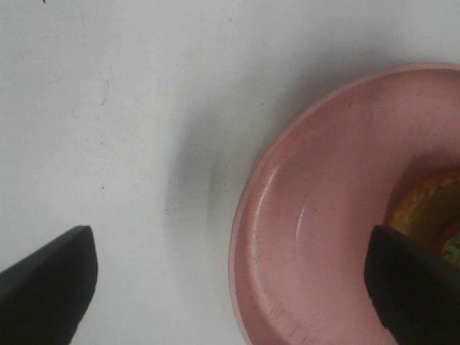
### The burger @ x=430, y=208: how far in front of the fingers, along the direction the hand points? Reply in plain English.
For the fingertips to be even with the burger @ x=430, y=208, the arm must advance 7.9 centimetres.

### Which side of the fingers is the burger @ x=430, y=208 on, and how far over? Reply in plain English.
Lining my fingers up with the burger @ x=430, y=208 takes a sideways move of 11.6 centimetres to the right.

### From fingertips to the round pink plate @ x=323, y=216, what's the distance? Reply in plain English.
The gap from the gripper tips to the round pink plate @ x=323, y=216 is around 11.5 centimetres.

